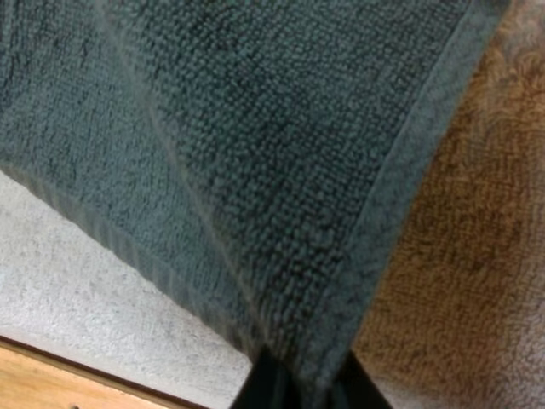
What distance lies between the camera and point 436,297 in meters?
0.128

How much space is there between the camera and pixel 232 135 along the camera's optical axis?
0.118 m

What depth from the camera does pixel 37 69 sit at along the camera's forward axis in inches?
5.56

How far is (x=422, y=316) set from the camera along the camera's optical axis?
5.06 inches

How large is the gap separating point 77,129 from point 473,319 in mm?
113

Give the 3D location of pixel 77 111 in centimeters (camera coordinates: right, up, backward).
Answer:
(-5.4, 2.7, -14.0)

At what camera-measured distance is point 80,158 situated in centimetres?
14.1

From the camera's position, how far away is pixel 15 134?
144 mm

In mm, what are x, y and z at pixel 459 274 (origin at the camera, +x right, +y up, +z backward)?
(44, -15, -127)

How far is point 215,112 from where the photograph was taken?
118 mm

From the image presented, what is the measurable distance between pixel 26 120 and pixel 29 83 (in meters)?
0.010

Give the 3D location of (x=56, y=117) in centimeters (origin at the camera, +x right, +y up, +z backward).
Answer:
(-6.0, 2.6, -14.2)

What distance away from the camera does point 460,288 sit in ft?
0.417

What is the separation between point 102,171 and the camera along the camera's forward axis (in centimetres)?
13.9
